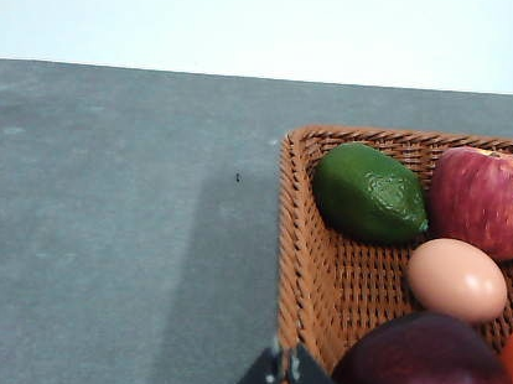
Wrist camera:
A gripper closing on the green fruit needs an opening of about 80mm.
